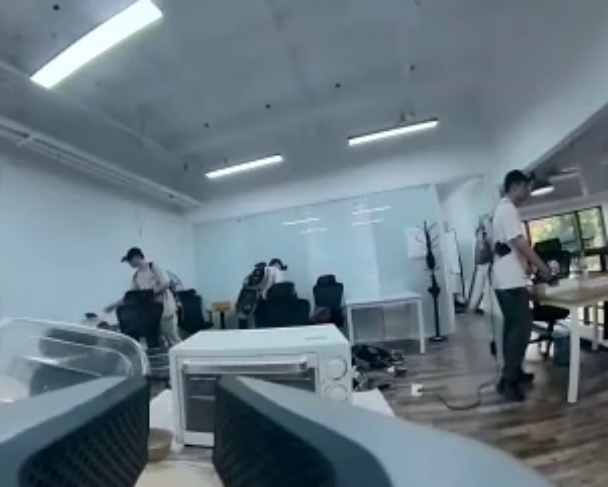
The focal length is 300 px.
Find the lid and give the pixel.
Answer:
(37, 352)

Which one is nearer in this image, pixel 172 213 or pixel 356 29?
pixel 356 29

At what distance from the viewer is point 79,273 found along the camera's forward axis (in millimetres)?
2920

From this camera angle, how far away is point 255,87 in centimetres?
379.3

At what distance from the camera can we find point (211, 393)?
2.159 ft

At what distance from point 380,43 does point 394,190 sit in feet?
7.18

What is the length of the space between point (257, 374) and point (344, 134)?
5039 mm

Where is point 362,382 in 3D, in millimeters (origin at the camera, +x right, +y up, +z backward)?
(604, -1296, -2911)

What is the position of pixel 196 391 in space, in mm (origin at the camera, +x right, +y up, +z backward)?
(-231, -357, -656)

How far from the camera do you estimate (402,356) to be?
12.819 ft

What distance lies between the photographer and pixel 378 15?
2.98m

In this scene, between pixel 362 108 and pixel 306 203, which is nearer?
pixel 362 108

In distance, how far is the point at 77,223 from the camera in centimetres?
298.2

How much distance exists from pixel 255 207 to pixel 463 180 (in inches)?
132.97

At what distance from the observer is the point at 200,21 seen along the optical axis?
242.4cm

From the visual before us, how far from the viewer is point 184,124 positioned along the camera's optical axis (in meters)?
4.20

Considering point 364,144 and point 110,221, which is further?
point 364,144

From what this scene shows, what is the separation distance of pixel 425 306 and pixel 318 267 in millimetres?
1681
